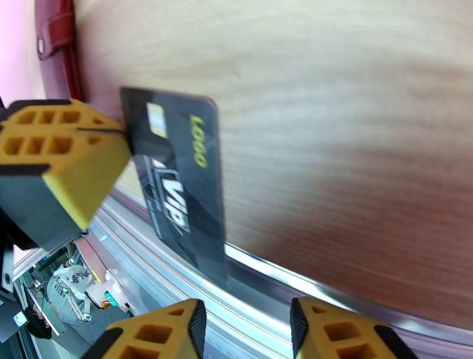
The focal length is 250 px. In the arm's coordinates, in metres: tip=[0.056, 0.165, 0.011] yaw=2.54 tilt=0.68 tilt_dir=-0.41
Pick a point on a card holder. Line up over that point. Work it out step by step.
Card holder: at (58, 82)
Spot straight below the gripper: (260, 299)
Error right in the image ≈ -0.145 m
Error up in the image ≈ 0.084 m
Image right, in the arm's axes = (cos(yaw), sin(yaw)) = (cos(2.54), sin(2.54)) = (-0.824, 0.566)
Image up, in the arm's axes = (-sin(yaw), cos(yaw)) = (-0.566, -0.824)
Move = error right × image right + error up × image up = -0.145 × (-0.824, 0.566) + 0.084 × (-0.566, -0.824) = (0.072, -0.151) m
Goal = tip + move = (0.056, 0.165) + (0.072, -0.151) = (0.128, 0.014) m
Distance to move = √(0.072² + (-0.151)²) = 0.167 m
Already lined up (within 0.02 m)? 0.167 ≥ 0.02, so no
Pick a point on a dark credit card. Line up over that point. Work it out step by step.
Dark credit card: at (173, 141)
Spot straight below the gripper: (260, 299)
Error right in the image ≈ -0.034 m
Error up in the image ≈ 0.059 m
Image right, in the arm's axes = (cos(yaw), sin(yaw)) = (cos(2.54), sin(2.54)) = (-0.824, 0.566)
Image up, in the arm's axes = (-sin(yaw), cos(yaw)) = (-0.566, -0.824)
Move = error right × image right + error up × image up = -0.034 × (-0.824, 0.566) + 0.059 × (-0.566, -0.824) = (-0.005, -0.068) m
Goal = tip + move = (0.056, 0.165) + (-0.005, -0.068) = (0.051, 0.097) m
Distance to move = √((-0.005)² + (-0.068)²) = 0.068 m
Already lined up (within 0.02 m)? 0.068 ≥ 0.02, so no
